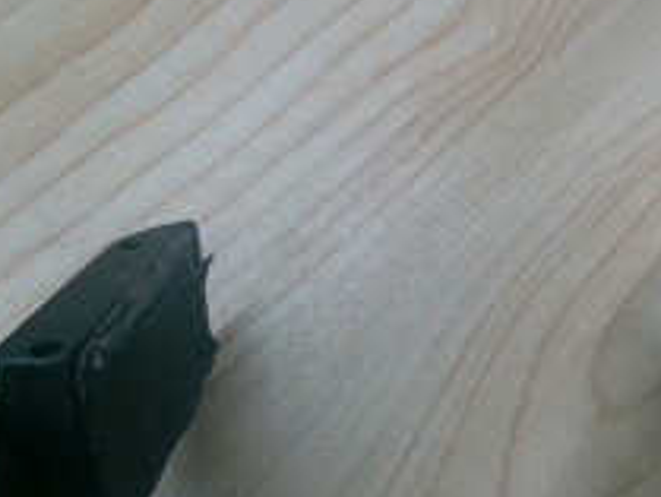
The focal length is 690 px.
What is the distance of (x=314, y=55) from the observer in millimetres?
132

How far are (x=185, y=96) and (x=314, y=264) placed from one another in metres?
0.04

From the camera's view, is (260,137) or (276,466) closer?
(276,466)

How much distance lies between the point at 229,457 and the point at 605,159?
0.08 meters

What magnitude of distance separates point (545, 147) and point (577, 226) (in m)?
0.02

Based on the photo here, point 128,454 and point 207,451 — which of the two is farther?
point 207,451

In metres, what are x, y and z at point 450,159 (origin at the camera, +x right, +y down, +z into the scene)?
(0.021, -0.015, 0.119)

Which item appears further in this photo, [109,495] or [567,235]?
[567,235]

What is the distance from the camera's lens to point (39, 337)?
0.223ft

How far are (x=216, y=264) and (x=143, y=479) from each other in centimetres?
4.6

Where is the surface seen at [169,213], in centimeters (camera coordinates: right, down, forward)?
(-2.7, -0.6, 11.9)

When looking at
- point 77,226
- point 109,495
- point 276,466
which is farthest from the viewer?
point 77,226

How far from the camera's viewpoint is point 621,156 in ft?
0.38

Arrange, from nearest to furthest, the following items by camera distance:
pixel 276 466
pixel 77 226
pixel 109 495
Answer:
pixel 109 495 → pixel 276 466 → pixel 77 226

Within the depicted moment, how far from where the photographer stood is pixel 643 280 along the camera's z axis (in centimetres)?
10.5

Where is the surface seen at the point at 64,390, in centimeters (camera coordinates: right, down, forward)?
(-2.4, 1.3, 6.4)

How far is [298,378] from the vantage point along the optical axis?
0.339 ft

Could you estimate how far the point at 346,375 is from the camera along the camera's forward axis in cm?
10.3

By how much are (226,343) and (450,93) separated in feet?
0.20

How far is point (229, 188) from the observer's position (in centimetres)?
12.0

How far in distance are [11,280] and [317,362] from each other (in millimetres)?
52

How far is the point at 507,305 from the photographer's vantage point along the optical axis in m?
0.10

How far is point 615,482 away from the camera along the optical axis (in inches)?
3.60
